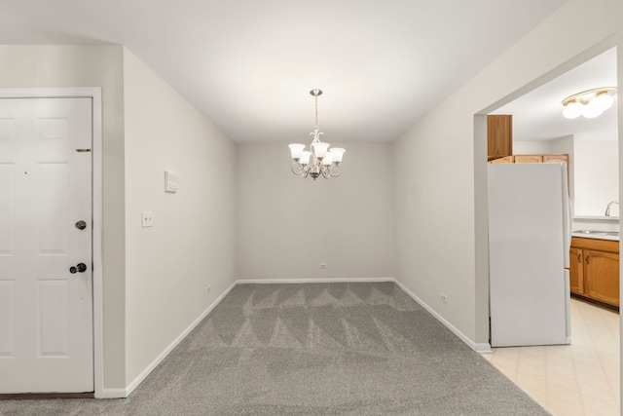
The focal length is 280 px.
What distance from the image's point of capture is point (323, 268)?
5.42 meters

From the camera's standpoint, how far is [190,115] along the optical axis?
333cm

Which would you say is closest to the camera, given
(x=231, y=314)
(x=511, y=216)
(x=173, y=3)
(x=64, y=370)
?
(x=173, y=3)

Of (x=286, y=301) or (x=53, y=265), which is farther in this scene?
(x=286, y=301)

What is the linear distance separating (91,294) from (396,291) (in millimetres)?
4189

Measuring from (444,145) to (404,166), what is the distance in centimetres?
146

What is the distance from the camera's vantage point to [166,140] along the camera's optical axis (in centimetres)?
278

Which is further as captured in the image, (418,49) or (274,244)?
(274,244)

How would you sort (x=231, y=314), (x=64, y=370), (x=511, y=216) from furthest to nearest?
(x=231, y=314), (x=511, y=216), (x=64, y=370)

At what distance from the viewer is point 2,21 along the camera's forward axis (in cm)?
186

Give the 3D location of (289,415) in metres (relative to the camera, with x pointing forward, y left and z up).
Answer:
(1.90, 0.15, -1.42)

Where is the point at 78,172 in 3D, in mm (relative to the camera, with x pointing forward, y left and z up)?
(2146, 1812, 272)

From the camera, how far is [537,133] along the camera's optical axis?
5059 mm

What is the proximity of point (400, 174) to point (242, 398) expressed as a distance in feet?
13.6

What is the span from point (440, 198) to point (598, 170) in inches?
158

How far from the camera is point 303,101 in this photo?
3.30m

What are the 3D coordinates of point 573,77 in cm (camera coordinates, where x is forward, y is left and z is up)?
(288, -274, 136)

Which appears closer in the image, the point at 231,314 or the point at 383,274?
the point at 231,314

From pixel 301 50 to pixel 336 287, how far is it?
393cm

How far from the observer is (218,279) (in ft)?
14.1

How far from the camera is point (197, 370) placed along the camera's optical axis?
2445mm

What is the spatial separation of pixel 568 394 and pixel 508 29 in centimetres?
278

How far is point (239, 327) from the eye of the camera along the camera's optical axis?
3.33 meters
